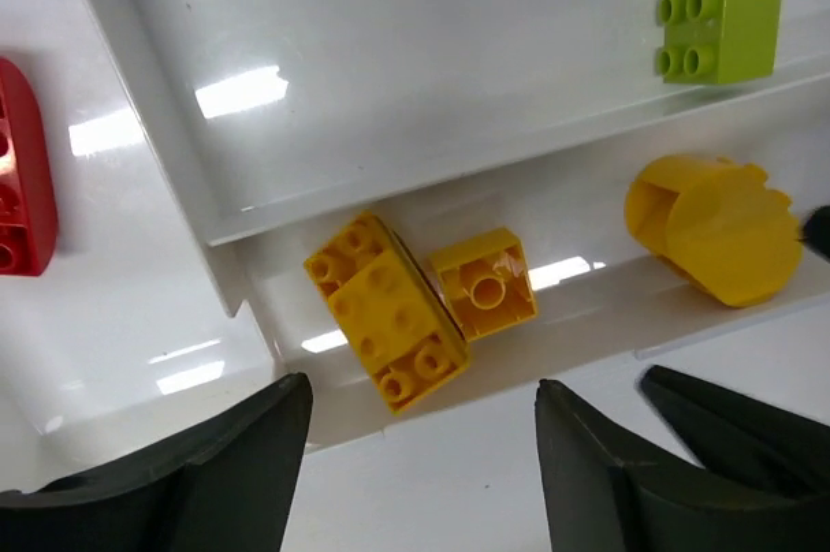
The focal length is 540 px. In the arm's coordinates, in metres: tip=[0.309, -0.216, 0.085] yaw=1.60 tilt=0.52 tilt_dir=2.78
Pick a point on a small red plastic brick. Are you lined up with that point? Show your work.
Small red plastic brick: at (29, 211)
Where the gripper would land: (400, 344)
Offset right in the picture ≈ -0.109 m
Offset up in the picture ≈ 0.043 m
Picture right, in the arm's axes = (cos(yaw), sin(yaw)) = (cos(1.60), sin(1.60)) = (-0.029, 1.000)
Picture up, in the arm's axes = (-sin(yaw), cos(yaw)) = (-1.000, -0.029)
Move = offset right × picture right + offset up × picture up = -0.109 × (-0.029, 1.000) + 0.043 × (-1.000, -0.029) = (-0.040, -0.110) m
Target = tip + move = (0.309, -0.216) + (-0.040, -0.110) = (0.269, -0.326) m
Distance to move = √((-0.040)² + (-0.110)²) = 0.117 m
Lined up (within 0.02 m)? 0.117 ≥ 0.02, so no
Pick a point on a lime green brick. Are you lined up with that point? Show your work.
Lime green brick: at (721, 37)
Where the gripper would land: (400, 344)
Offset right in the picture ≈ 0.102 m
Offset up in the picture ≈ 0.092 m
Picture right, in the arm's axes = (cos(yaw), sin(yaw)) = (cos(1.60), sin(1.60)) = (-0.029, 1.000)
Picture up, in the arm's axes = (-sin(yaw), cos(yaw)) = (-1.000, -0.029)
Move = offset right × picture right + offset up × picture up = 0.102 × (-0.029, 1.000) + 0.092 × (-1.000, -0.029) = (-0.095, 0.099) m
Target = tip + move = (0.309, -0.216) + (-0.095, 0.099) = (0.214, -0.117) m
Distance to move = √((-0.095)² + 0.099²) = 0.137 m
Lined up (within 0.02 m)? 0.137 ≥ 0.02, so no
